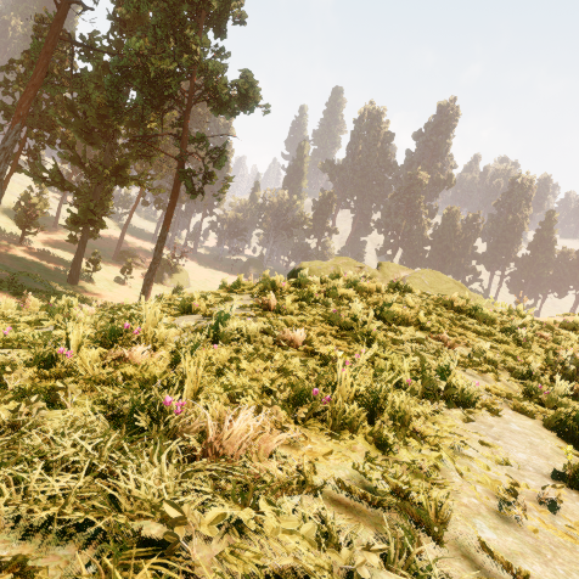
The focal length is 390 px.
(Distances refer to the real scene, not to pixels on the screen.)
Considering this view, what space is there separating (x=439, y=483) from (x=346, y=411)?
0.72 m

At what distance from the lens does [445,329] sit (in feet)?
24.8

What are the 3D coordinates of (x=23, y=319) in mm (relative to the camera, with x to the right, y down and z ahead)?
(-4665, 514, 6687)

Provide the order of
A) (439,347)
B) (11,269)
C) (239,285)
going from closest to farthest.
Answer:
(439,347)
(239,285)
(11,269)

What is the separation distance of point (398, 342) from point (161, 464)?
4.97 meters

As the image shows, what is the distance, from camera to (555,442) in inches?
155

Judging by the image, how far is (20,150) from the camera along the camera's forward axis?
129 ft

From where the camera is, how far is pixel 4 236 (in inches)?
2040

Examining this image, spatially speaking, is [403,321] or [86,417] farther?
[403,321]

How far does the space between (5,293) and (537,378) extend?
2561cm

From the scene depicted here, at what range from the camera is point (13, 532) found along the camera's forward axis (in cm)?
102

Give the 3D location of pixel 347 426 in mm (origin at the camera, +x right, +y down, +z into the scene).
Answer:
(355, 844, 2484)

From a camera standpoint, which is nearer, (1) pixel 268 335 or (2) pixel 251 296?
(1) pixel 268 335

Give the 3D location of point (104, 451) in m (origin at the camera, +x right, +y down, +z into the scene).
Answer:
(-0.68, 0.59, 1.44)

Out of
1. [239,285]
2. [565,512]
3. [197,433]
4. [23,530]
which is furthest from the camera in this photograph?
[239,285]

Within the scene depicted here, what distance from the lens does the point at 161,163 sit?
6173cm

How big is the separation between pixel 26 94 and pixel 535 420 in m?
34.2

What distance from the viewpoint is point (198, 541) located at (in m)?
1.17

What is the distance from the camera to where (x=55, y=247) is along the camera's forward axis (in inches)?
2270

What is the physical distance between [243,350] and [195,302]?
3763mm

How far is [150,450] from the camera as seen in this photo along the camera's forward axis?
4.90 feet

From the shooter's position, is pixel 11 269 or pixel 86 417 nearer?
pixel 86 417

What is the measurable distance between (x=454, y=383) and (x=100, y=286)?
1750 inches
